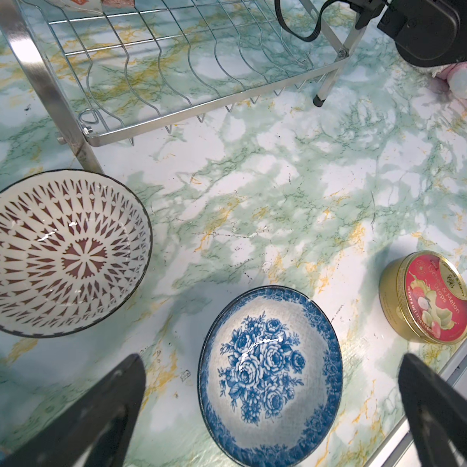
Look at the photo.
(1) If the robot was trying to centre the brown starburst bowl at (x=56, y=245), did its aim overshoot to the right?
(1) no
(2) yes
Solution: (2) yes
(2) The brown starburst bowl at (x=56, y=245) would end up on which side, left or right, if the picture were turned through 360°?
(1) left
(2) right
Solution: (1) left
